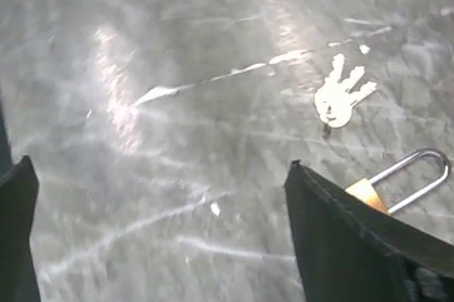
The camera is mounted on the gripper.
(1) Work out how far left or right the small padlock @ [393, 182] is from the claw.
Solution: It comes to 14.1 cm to the right.
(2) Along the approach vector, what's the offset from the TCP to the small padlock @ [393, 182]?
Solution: Still 8.5 cm.
